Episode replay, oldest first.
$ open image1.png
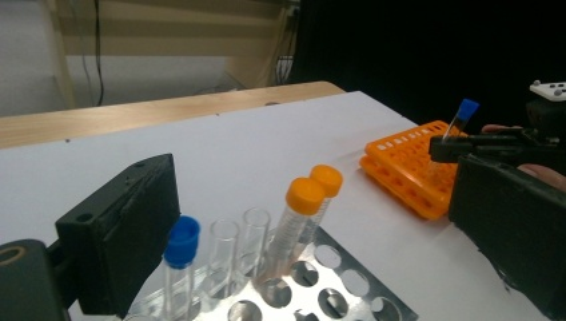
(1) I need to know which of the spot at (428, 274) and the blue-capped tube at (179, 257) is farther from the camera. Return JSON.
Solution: {"result": "spot at (428, 274)"}
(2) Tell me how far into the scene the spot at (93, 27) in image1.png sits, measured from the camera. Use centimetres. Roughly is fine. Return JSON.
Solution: {"result_cm": 126}
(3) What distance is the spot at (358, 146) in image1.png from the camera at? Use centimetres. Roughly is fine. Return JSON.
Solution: {"result_cm": 48}
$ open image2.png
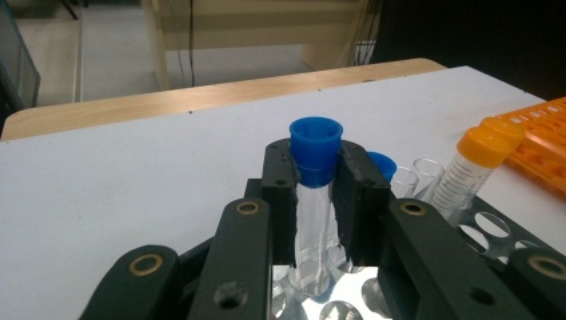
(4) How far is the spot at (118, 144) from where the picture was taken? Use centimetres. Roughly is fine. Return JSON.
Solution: {"result_cm": 30}
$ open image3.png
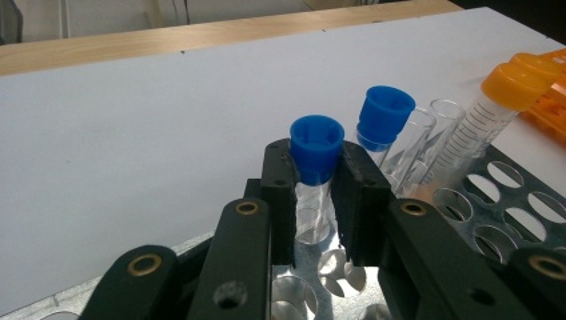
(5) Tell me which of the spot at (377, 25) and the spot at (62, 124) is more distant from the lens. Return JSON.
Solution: {"result": "spot at (377, 25)"}
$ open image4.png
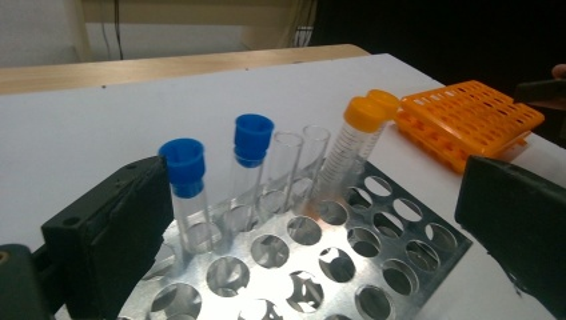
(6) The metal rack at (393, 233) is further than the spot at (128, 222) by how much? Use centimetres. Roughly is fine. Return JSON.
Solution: {"result_cm": 10}
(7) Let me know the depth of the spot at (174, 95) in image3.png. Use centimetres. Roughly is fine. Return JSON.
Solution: {"result_cm": 28}
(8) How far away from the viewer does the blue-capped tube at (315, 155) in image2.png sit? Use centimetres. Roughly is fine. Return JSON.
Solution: {"result_cm": 10}
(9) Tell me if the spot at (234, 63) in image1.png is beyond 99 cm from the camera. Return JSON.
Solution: {"result": true}
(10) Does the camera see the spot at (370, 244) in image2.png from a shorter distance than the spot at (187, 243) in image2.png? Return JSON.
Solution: {"result": true}
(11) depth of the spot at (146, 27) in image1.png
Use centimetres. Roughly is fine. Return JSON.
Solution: {"result_cm": 139}
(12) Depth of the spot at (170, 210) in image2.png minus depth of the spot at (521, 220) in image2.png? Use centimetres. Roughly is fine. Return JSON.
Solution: {"result_cm": -4}
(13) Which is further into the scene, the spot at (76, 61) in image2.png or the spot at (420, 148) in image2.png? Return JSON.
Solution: {"result": "spot at (76, 61) in image2.png"}
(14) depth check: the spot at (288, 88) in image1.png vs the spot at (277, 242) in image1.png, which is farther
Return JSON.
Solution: {"result": "spot at (288, 88) in image1.png"}
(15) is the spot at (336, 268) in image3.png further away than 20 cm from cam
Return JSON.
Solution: {"result": false}
